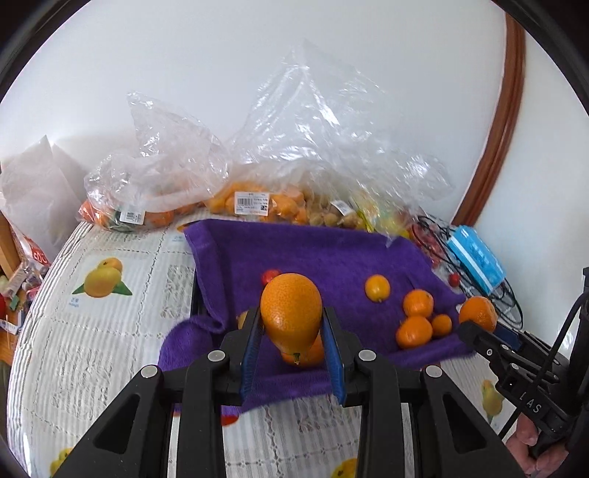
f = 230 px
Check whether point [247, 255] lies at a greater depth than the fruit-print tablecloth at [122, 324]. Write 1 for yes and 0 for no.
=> 1
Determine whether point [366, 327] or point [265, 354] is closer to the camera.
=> Point [265, 354]
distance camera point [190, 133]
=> 20.4 cm
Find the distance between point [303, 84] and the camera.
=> 18.8 cm
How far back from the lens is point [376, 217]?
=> 33.8 cm
